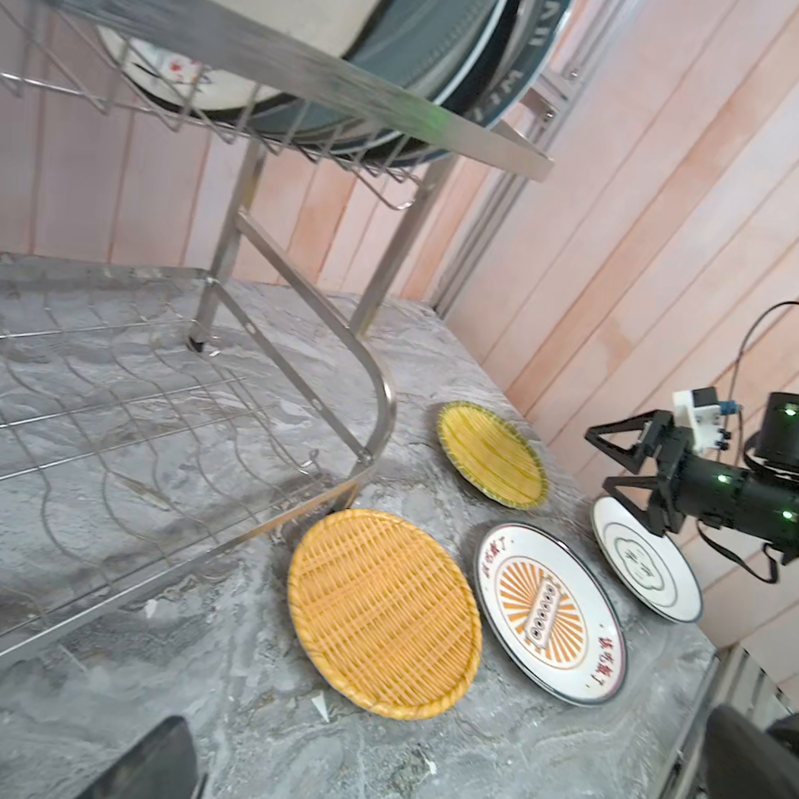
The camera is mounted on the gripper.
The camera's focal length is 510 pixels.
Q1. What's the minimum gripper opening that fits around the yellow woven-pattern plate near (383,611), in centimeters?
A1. 17.6 centimeters

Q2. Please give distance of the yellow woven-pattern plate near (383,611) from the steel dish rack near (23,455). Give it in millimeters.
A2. 287 millimeters

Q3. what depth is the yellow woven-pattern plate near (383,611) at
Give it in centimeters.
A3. 43.8 centimeters

